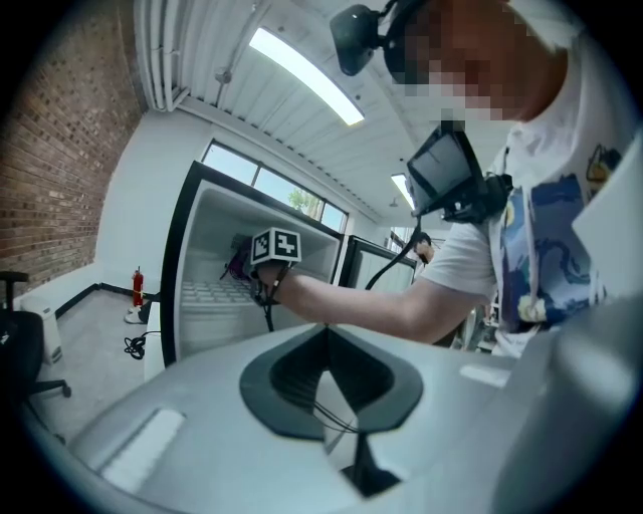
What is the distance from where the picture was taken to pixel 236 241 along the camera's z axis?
0.40 m

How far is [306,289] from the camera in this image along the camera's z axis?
26.0cm

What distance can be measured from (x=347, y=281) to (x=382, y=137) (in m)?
2.12

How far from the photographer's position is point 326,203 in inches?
141.09

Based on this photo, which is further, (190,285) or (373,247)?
(373,247)

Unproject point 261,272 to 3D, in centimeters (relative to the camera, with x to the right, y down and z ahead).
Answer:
(-13.2, 4.2, 30.1)

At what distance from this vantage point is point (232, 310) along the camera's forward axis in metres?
0.42

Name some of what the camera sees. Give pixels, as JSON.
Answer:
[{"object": "ceiling strip", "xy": [306, 76]}]

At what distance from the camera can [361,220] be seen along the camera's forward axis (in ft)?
13.44

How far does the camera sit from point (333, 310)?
0.24 meters

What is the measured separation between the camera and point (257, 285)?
0.31 meters

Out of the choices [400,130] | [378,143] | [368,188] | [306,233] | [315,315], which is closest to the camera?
[315,315]

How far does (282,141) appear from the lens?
2.12m

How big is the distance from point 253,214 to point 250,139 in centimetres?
252.5

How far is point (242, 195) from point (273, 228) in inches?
3.65

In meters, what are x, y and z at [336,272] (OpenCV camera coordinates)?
(0.032, 0.057, 0.426)

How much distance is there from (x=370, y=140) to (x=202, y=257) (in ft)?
7.53

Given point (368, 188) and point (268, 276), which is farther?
point (368, 188)
